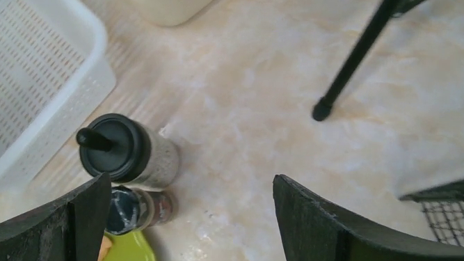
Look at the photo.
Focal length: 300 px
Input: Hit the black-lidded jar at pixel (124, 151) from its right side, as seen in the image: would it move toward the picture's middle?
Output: no
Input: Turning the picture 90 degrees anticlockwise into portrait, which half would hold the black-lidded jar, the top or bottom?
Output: bottom
